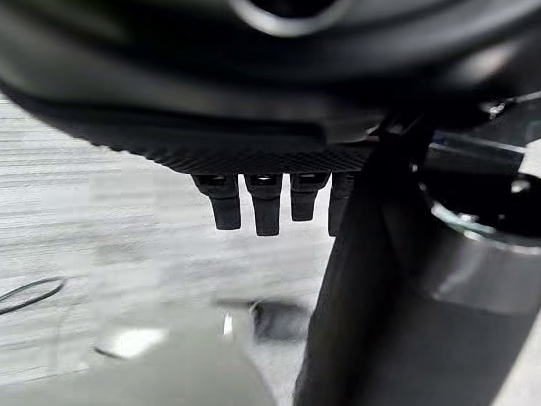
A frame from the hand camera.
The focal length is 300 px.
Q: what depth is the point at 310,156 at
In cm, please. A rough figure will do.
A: Depth: 8 centimeters.
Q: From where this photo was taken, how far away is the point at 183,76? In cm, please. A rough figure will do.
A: The camera is 6 centimeters from the point at 183,76.
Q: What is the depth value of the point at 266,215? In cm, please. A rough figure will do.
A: About 18 centimeters from the camera.
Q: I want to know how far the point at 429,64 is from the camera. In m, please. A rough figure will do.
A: The point at 429,64 sits about 0.05 meters away.
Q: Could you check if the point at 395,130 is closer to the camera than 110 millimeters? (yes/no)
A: Yes.
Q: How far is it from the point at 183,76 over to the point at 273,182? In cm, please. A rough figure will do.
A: My estimate is 8 centimeters.
